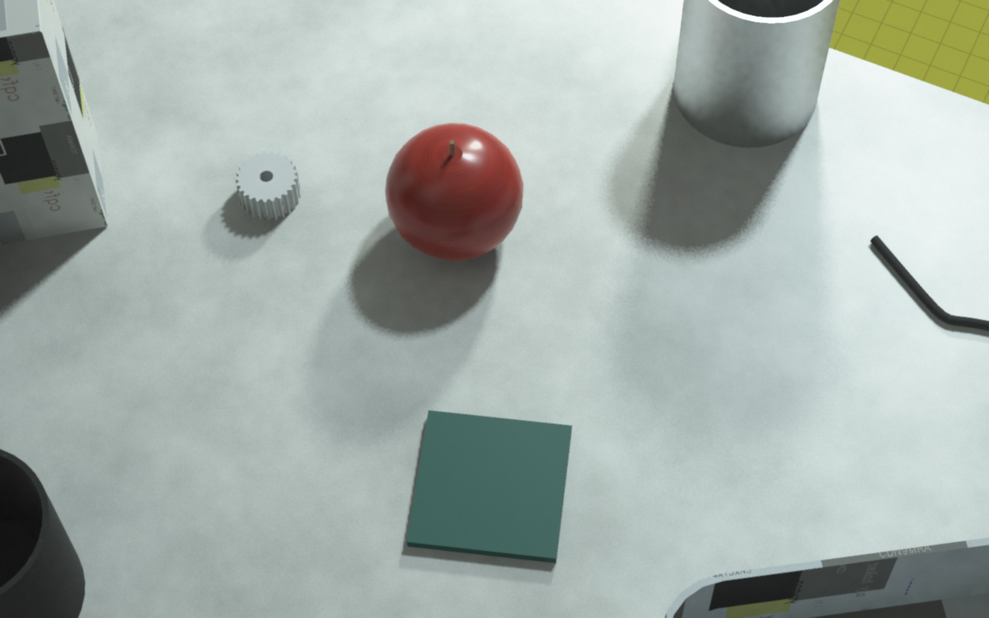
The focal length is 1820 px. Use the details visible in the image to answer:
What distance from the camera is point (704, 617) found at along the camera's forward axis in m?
0.86

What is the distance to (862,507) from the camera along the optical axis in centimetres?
91.5

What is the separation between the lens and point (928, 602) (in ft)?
2.90

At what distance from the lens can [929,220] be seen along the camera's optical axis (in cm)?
100.6

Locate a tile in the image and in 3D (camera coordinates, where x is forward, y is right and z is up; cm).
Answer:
(491, 487), at (91.7, -0.2, -9.0)

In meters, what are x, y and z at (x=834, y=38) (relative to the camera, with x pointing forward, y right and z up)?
(2.001, 0.374, 0.298)

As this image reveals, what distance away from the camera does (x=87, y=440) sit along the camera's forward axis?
940mm

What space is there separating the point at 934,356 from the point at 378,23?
37.9 cm

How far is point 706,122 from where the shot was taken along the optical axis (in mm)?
1028

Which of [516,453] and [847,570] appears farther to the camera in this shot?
[516,453]

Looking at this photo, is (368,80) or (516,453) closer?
(516,453)

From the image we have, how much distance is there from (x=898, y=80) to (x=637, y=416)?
0.27 meters

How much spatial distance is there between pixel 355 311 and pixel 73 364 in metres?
0.15

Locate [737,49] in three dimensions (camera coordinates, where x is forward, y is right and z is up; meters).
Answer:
(0.965, 0.129, 0.137)

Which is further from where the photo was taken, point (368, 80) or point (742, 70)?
point (368, 80)

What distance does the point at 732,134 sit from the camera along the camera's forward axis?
1026 millimetres

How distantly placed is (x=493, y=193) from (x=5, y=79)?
0.824 ft

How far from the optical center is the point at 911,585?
864 mm
